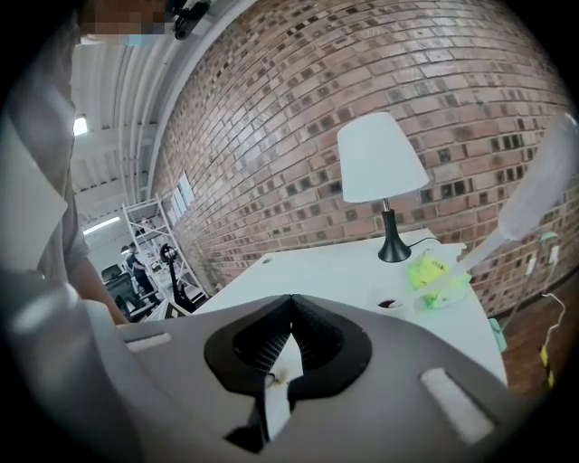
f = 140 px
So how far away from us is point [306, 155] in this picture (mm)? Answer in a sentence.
From the lens, point [306, 155] is about 503 mm away.
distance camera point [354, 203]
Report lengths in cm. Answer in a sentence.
The distance from the camera to point [354, 203] is 48.5 cm.
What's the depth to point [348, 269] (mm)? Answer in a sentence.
Point [348, 269] is at a depth of 377 mm.
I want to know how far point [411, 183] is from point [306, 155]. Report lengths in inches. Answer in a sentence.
Point [411, 183] and point [306, 155] are 15.9 in apart.
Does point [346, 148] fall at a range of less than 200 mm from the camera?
No
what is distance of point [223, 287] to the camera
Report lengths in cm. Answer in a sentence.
Looking through the camera, point [223, 287] is about 144.1 cm away.
